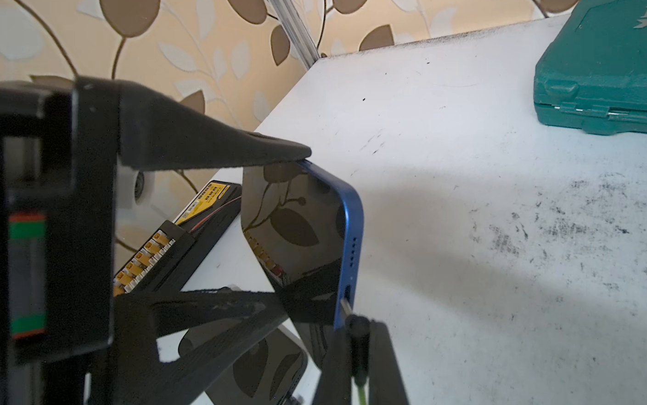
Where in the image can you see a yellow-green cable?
(362, 401)

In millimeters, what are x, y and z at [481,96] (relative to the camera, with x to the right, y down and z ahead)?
(204, -127, 368)

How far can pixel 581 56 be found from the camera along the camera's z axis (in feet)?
0.821

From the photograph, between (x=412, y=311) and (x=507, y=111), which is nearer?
(x=412, y=311)

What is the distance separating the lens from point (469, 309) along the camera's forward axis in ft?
0.764

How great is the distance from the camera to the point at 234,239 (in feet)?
1.433

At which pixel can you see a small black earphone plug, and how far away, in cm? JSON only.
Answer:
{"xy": [357, 323], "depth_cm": 9.6}

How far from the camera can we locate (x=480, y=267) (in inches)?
9.72

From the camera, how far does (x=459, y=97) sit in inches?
15.22

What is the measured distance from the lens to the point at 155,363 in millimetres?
140

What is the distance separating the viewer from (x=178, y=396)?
13.6 cm

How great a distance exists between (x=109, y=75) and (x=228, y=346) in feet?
1.729

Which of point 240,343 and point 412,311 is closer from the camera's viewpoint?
point 240,343

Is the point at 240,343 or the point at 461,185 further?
the point at 461,185

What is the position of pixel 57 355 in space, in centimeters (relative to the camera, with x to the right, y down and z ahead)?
(-7.7, 4.1, 10.3)

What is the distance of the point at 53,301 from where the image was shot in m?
0.099

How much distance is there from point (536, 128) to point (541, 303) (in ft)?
0.578

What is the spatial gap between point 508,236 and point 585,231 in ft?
0.176

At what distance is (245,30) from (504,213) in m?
0.610
